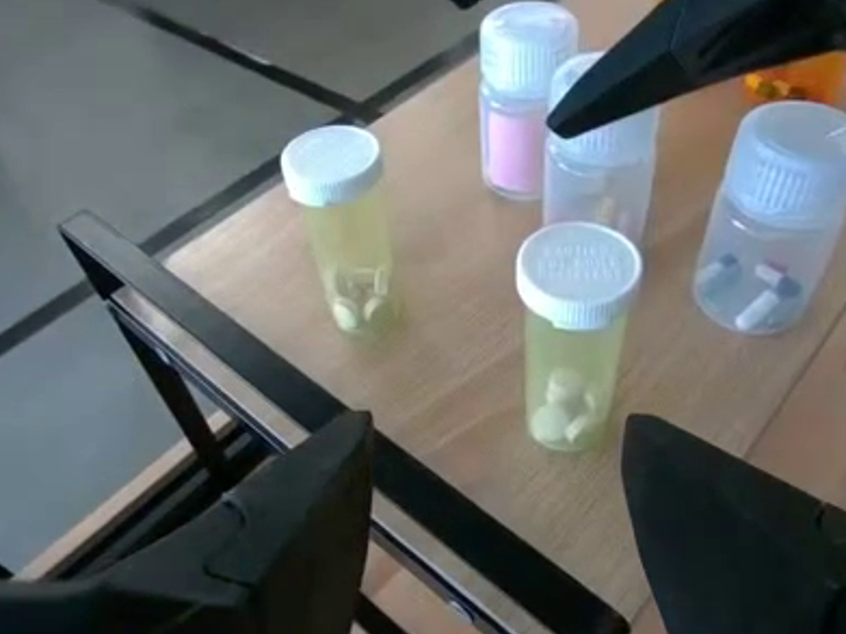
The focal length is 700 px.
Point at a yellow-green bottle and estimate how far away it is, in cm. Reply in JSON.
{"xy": [329, 159], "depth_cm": 18.5}
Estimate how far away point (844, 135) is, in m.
0.171
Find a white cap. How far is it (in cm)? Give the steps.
Pixel: (576, 258)
Opposite edges: (518, 276), (639, 276)
Apparent size = 639 - 518 = 121 px
Physical size: about 2.5 cm
Depth = focal length * physical size / apparent size = 700 * 2.5 / 121 = 14.5 cm
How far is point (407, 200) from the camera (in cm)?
26.8
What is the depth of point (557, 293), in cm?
14.5
